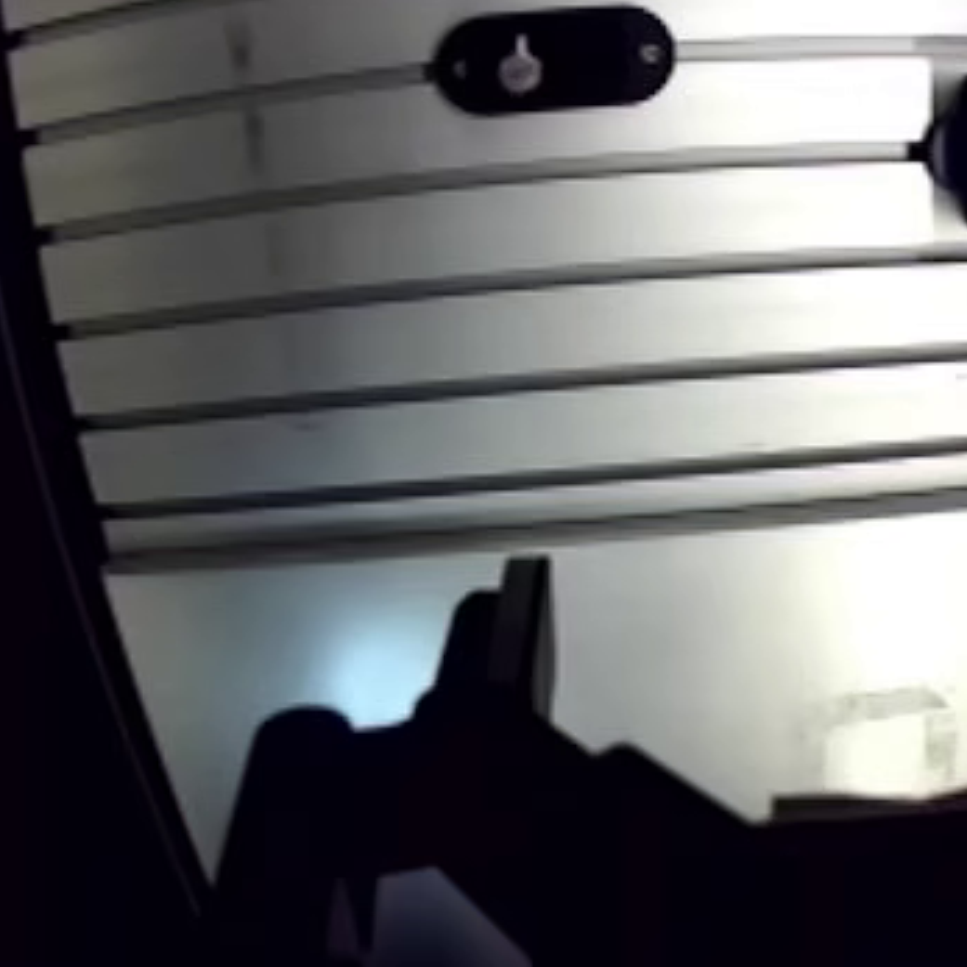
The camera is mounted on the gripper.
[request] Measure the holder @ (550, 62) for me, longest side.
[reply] 10.9 cm
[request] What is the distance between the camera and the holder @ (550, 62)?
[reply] 44.0 cm
